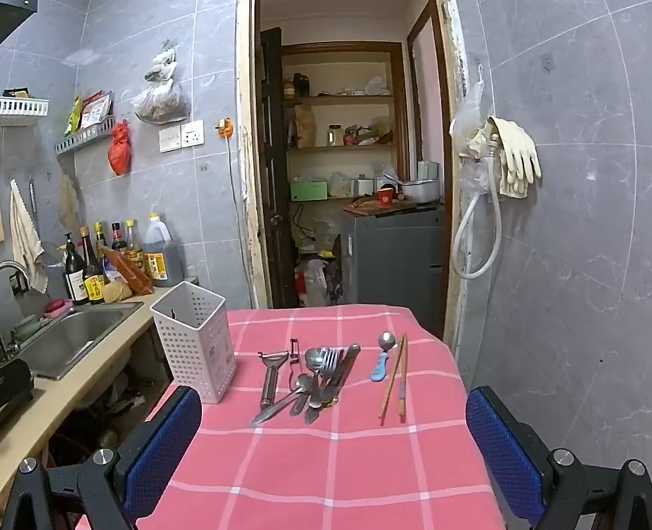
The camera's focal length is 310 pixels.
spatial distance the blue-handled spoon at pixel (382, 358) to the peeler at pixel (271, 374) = 186 millimetres
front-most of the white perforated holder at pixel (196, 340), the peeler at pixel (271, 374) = The white perforated holder
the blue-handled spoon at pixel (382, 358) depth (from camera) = 506 millimetres
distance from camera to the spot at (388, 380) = 449 millimetres
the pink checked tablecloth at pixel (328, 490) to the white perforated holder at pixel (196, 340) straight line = 261 millimetres
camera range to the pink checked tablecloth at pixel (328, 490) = 271 millimetres
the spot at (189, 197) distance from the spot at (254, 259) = 316 millimetres
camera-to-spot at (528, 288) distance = 772 millimetres
